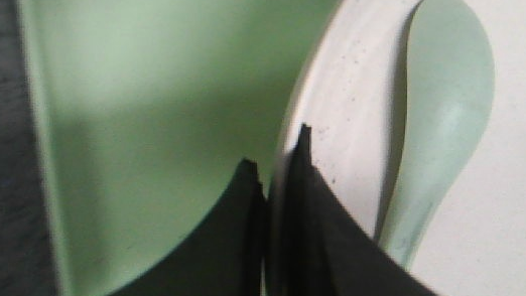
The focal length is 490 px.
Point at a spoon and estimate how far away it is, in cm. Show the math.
Location: (450, 74)
Edge pixels: (425, 227), (460, 0)
Apparent size = √((460 − 425)² + (227 − 0)²) = 230 px
Actual size ≈ 8.8 cm
Depth = focal length × actual size / apparent size = 490 × 8.8 / 230 = 18.7 cm
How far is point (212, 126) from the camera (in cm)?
20.0
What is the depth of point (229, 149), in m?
0.203
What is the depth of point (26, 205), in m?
0.162
